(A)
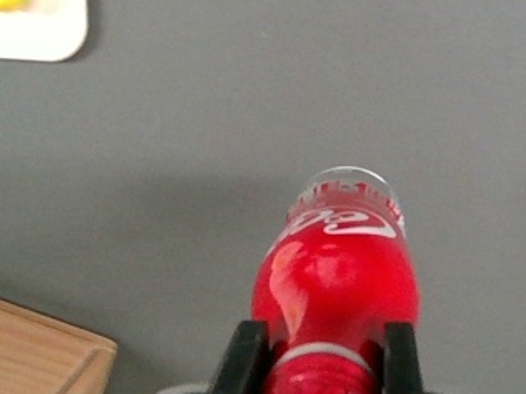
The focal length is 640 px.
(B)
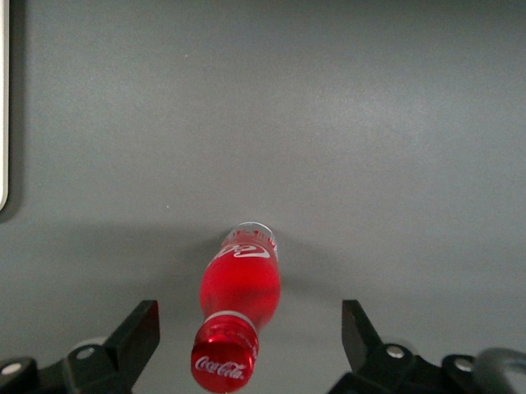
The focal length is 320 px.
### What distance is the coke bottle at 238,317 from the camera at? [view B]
approx. 13.4 cm

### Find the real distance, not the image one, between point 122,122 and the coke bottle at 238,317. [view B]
approx. 23.9 cm

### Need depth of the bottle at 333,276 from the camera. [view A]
approx. 16.8 cm

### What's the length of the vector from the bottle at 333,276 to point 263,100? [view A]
approx. 41.4 cm

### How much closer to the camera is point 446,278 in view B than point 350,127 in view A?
25.0 cm

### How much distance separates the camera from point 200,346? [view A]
approx. 64.8 cm

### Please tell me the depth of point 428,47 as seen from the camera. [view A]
approx. 53.3 cm

